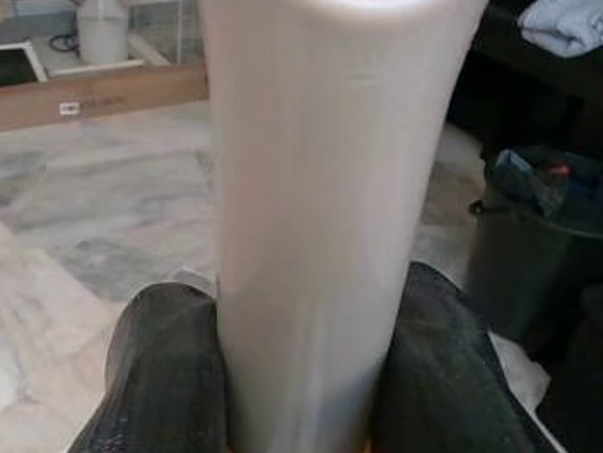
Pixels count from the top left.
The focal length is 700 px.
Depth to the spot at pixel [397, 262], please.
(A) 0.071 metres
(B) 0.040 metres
A

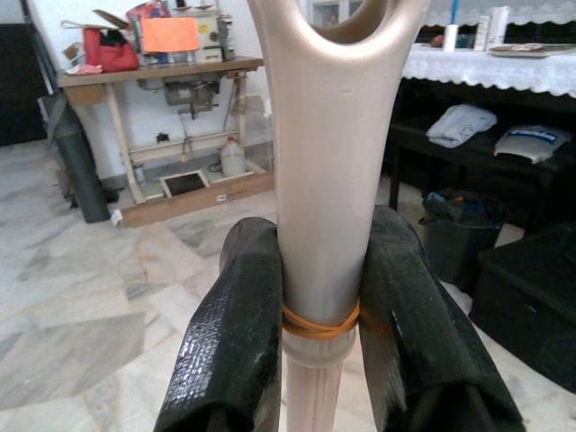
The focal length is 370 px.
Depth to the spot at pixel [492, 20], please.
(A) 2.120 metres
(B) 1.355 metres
B

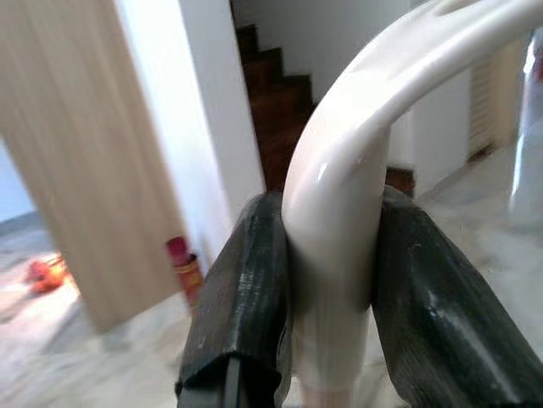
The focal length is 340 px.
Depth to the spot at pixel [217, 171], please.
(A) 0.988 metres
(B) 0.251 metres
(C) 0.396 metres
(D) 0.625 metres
A

